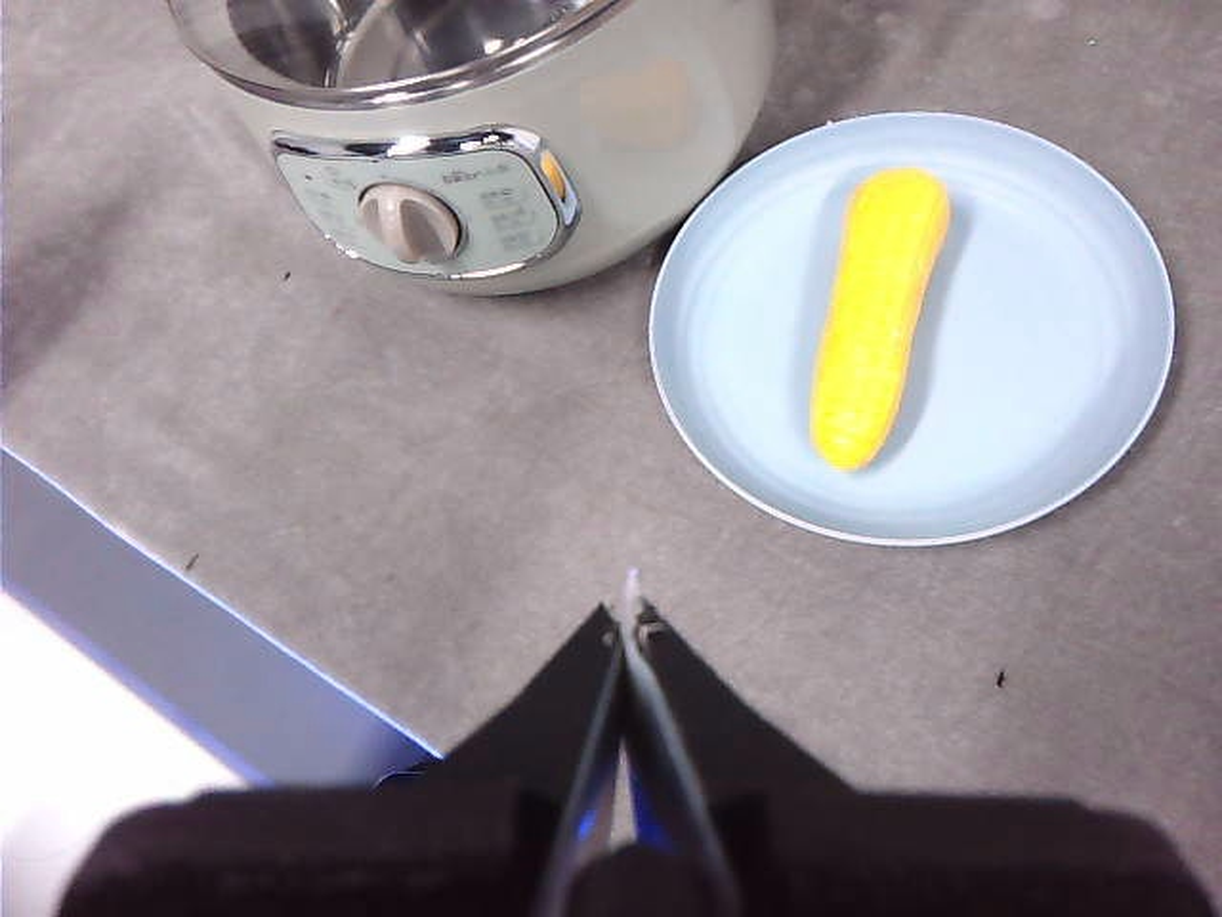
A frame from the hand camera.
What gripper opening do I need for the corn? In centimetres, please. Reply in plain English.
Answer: Around 3.4 centimetres, I'd say.
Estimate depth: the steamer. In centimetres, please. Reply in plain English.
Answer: Roughly 33.8 centimetres.
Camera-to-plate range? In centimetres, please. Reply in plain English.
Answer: The camera is 35.3 centimetres from the plate.
